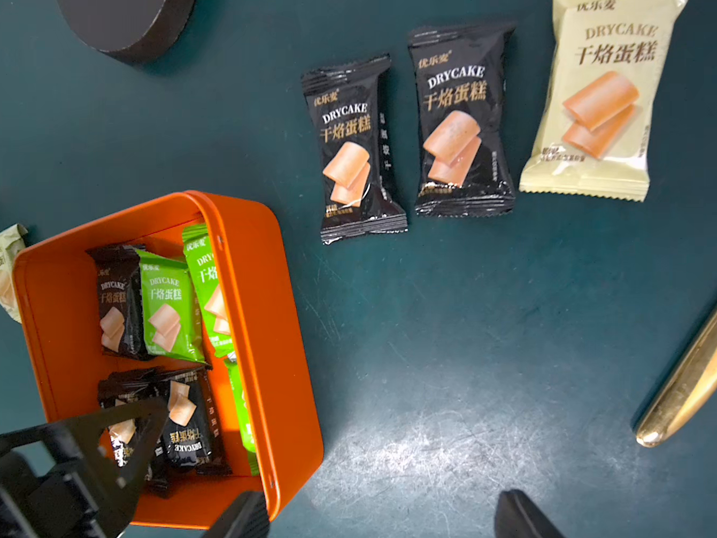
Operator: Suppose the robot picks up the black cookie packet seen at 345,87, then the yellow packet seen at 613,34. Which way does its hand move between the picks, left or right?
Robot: right
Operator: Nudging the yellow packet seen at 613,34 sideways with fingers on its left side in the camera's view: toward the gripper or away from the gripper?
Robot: away from the gripper
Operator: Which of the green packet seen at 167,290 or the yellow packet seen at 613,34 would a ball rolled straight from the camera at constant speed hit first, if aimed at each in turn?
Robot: the yellow packet
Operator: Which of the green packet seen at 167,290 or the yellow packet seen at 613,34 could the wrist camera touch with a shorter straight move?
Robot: the yellow packet
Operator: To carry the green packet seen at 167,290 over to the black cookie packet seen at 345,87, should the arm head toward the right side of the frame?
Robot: yes
